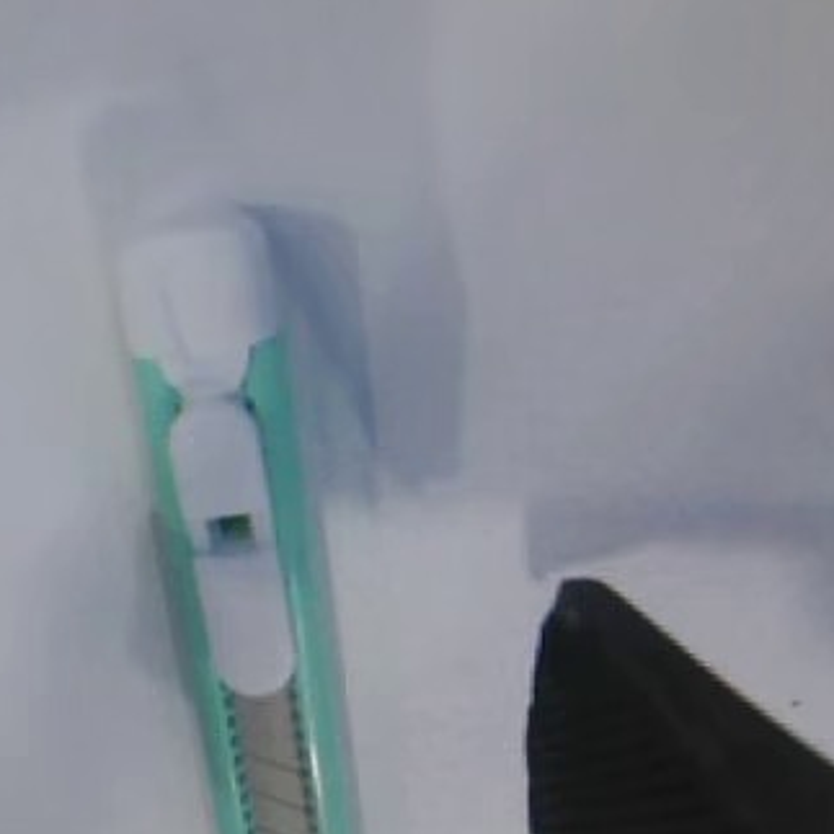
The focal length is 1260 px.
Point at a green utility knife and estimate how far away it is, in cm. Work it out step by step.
Pixel: (244, 566)
Opposite edges: (185, 637), (328, 613)
Apparent size = √((328 − 185)² + (637 − 613)²) = 145 px
True size ≈ 1.6 cm
Depth = focal length × true size ÷ apparent size = 1260 × 1.6 ÷ 145 = 13.9 cm
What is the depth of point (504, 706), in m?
0.147
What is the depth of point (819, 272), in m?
0.131
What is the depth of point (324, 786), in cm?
14.2
